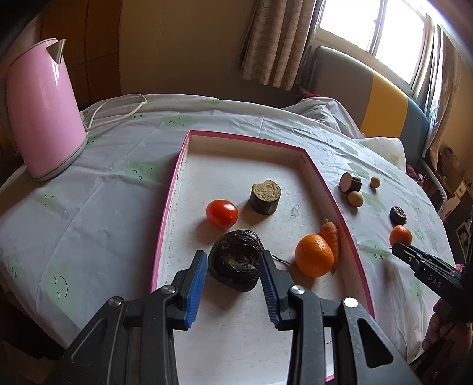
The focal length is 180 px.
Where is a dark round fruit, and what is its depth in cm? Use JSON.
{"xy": [235, 264], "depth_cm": 13.4}
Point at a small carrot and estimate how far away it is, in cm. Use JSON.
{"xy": [332, 234], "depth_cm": 17.9}
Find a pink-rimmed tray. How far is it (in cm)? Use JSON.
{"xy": [174, 189], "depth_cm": 18.0}
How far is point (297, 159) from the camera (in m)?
0.277
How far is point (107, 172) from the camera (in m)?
0.209
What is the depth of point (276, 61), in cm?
75.8
